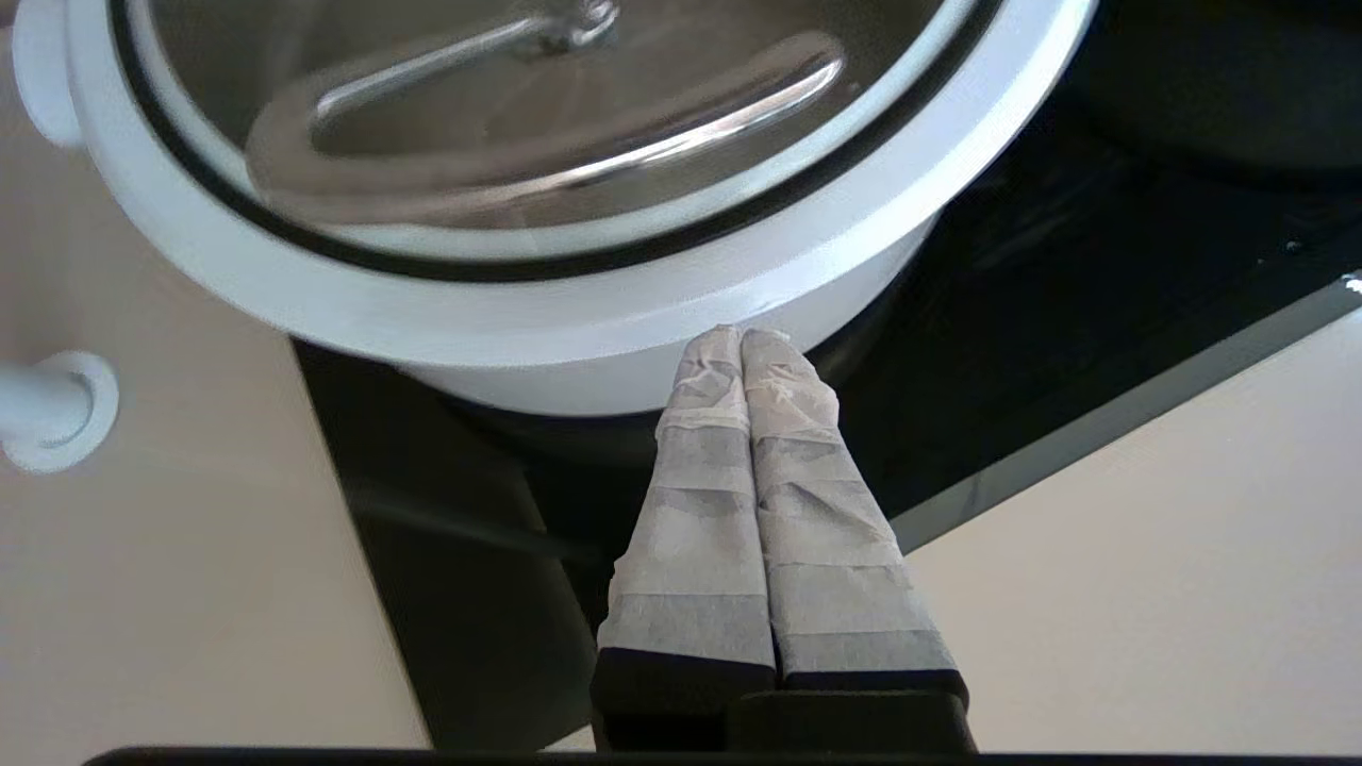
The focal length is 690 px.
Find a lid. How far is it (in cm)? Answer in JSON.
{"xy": [546, 161], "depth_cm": 12.8}
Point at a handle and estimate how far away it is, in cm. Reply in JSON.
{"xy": [432, 187], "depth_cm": 12.7}
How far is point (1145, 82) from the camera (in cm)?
31.7
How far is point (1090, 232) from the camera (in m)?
0.298
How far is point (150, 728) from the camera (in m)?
0.271
